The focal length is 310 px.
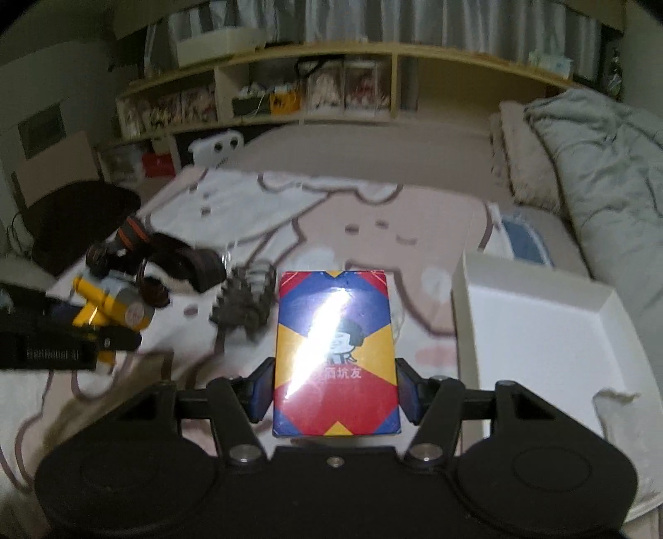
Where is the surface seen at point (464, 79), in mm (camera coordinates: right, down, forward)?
(498, -830, 946)

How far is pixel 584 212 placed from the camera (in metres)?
0.440

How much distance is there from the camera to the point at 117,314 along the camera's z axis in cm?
16.2

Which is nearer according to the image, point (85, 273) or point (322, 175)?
point (85, 273)

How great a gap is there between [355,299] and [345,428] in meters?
0.058

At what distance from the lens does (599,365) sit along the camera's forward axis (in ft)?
0.915

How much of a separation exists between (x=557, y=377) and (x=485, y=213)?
318mm

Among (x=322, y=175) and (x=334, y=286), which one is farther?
(x=322, y=175)

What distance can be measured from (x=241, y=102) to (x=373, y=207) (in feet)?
3.119

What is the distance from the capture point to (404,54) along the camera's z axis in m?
0.763

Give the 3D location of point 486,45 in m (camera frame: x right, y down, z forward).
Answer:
(0.582, -0.957, 0.830)

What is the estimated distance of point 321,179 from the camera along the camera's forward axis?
0.598m

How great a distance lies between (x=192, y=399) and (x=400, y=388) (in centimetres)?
7.9

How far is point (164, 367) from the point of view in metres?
0.284

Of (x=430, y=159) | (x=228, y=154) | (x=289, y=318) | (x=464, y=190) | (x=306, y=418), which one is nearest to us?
(x=306, y=418)

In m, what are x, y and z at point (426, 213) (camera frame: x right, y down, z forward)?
(0.151, -0.129, 0.505)

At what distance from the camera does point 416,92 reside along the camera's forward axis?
3.463 ft

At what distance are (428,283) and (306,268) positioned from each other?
0.161m

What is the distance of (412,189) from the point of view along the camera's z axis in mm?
549

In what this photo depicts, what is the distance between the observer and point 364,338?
133 millimetres

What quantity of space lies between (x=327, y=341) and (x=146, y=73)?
1996 mm

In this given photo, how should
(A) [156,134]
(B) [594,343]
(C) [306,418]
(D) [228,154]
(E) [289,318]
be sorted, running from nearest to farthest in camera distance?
(C) [306,418], (E) [289,318], (B) [594,343], (D) [228,154], (A) [156,134]

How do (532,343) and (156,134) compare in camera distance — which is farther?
(156,134)
